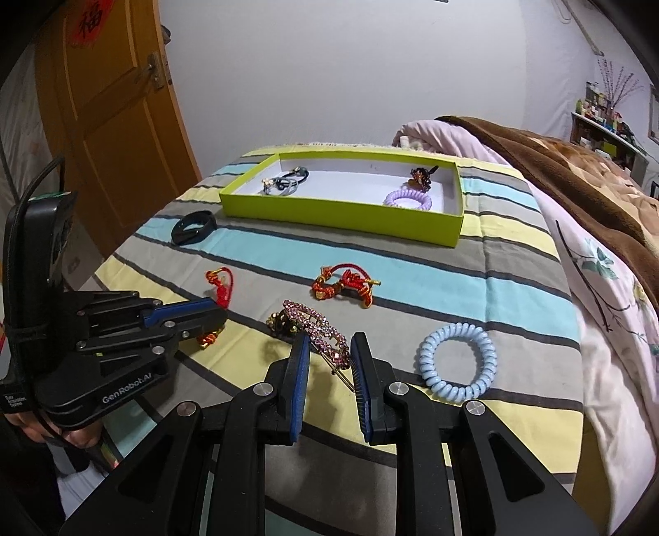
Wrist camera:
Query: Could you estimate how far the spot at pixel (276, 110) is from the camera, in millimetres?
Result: 1079 millimetres
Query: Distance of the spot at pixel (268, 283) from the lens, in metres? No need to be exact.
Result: 0.21 metres
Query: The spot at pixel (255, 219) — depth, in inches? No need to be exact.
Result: 11 inches
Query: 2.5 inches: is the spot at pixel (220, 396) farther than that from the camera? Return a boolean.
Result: True
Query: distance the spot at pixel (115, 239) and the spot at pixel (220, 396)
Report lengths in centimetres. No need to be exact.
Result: 166 centimetres
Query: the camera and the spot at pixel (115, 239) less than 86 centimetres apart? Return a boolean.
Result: False
